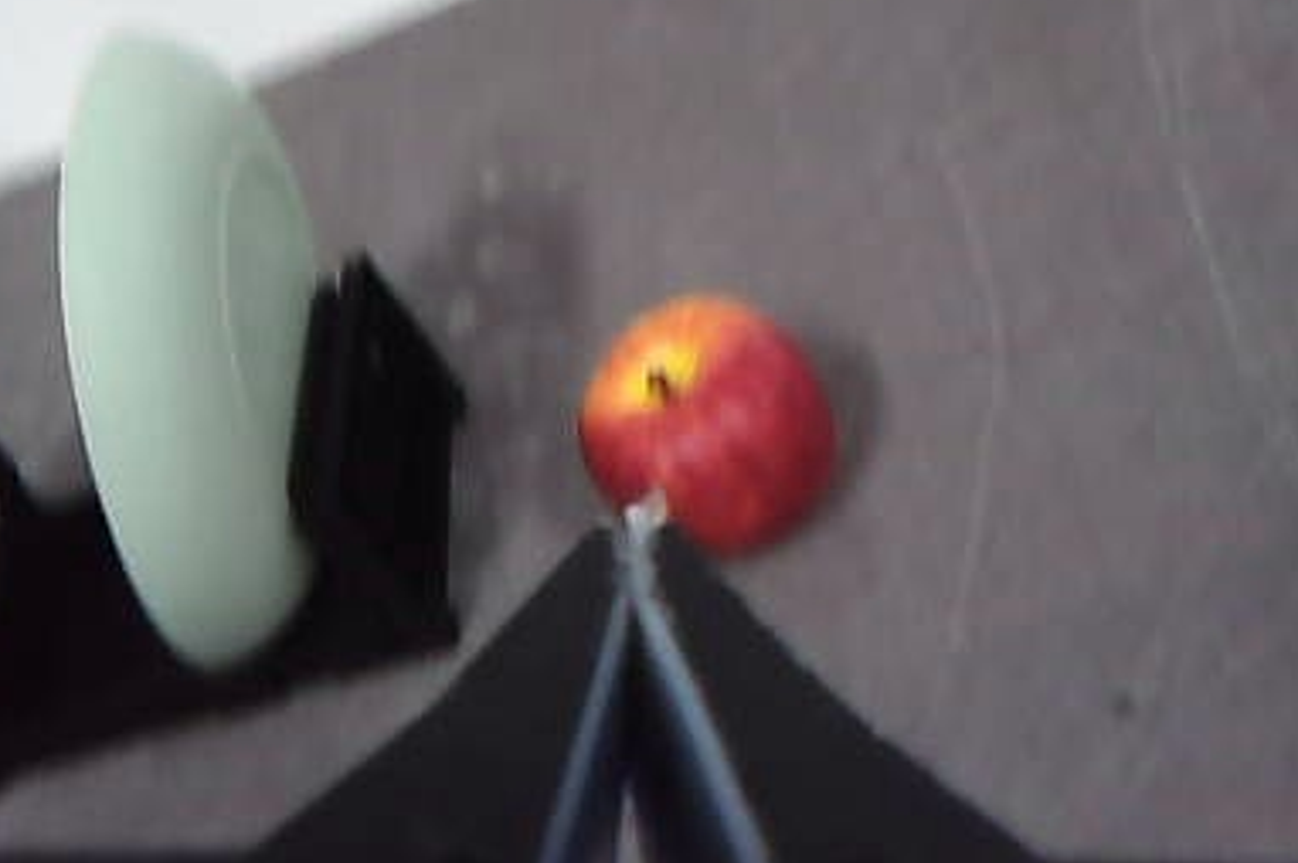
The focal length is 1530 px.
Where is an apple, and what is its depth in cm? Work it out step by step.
Location: (705, 409)
Endpoints: (598, 366), (829, 474)
Apparent span = √((829 - 598)² + (474 - 366)²) = 255 px
True span ≈ 7.5 cm
Distance from the camera = focal length × true span / apparent span = 1530 × 7.5 / 255 = 45.0 cm
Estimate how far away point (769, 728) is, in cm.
9.3
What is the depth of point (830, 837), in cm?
8.1
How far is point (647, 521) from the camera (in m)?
0.13
